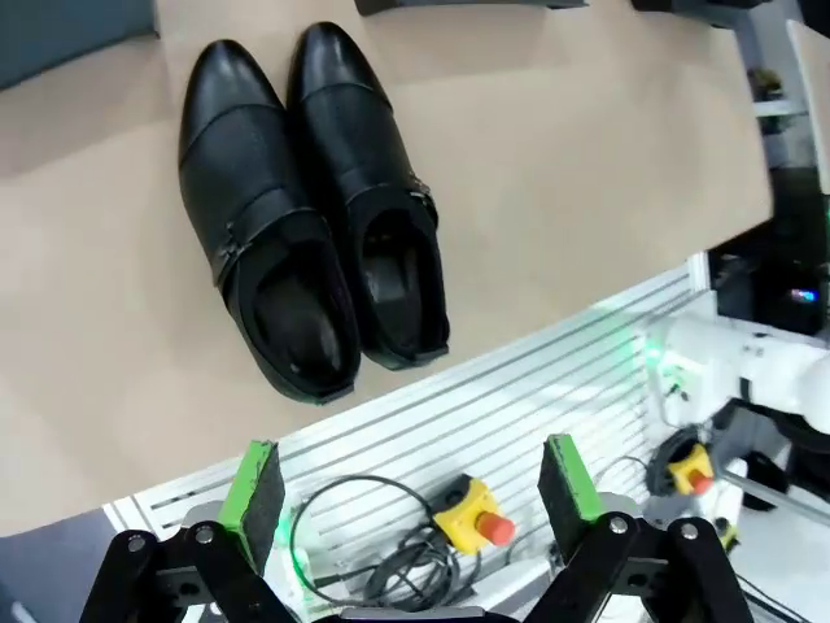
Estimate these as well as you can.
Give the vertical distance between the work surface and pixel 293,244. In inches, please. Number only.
4
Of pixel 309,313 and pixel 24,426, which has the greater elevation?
pixel 309,313
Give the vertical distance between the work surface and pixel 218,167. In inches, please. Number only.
2
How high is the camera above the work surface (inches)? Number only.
15
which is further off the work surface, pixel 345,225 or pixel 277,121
pixel 345,225
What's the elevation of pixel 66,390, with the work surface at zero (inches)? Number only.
0
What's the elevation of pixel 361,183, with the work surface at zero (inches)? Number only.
3
